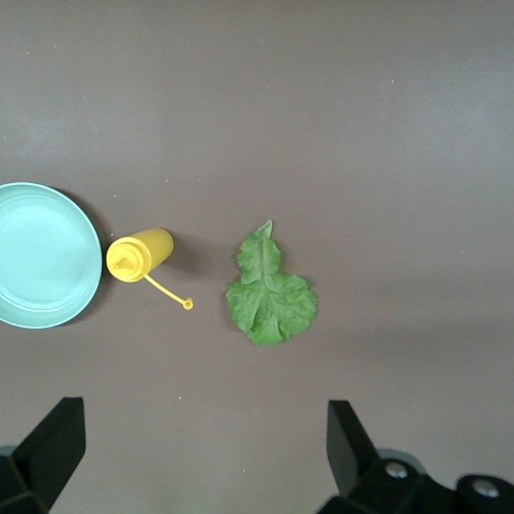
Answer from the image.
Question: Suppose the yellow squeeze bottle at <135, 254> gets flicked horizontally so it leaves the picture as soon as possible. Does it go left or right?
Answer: left

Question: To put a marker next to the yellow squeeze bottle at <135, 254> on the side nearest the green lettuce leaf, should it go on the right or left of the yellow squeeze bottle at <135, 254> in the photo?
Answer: right

